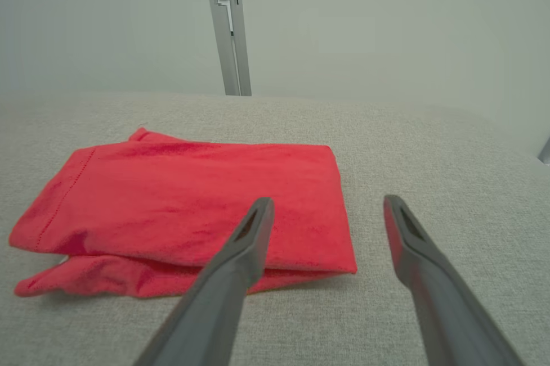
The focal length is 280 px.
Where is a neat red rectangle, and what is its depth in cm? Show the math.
Position in the image: (183, 205)
Endpoints: (20, 218), (344, 204)
Size in the image = √((344 - 20)² + (218 - 204)²) = 324 px
True size ≈ 22.4 cm
Depth = focal length · true size / size in the image = 280 · 22.4 / 324 = 19.4 cm
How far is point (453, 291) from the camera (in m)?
0.067
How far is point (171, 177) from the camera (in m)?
0.219
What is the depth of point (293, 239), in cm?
18.8
